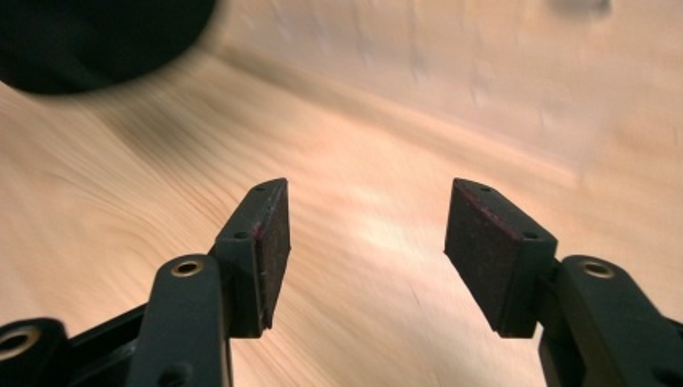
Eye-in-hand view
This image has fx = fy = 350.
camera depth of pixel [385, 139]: 22.6 cm
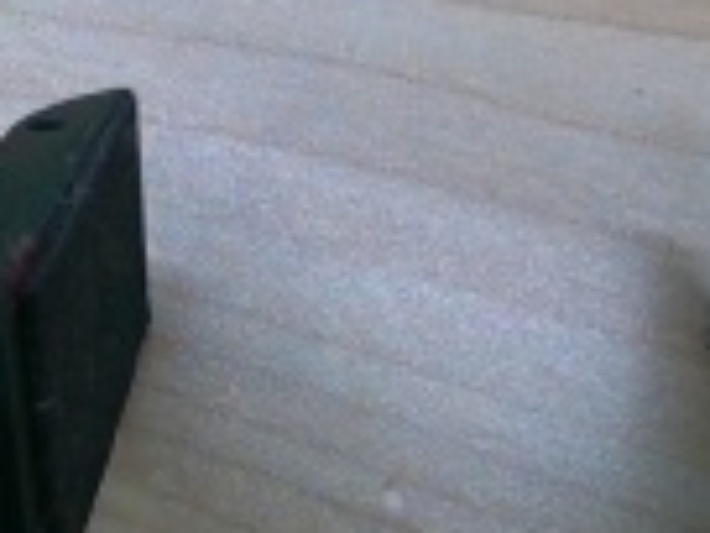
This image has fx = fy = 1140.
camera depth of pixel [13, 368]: 6.7 cm
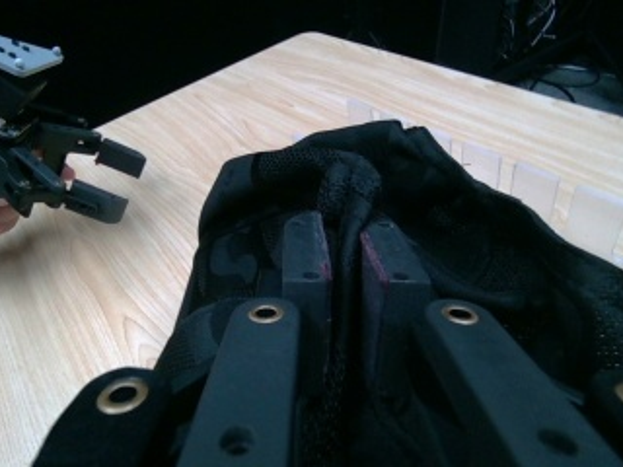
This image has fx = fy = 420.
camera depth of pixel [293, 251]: 8.6 cm
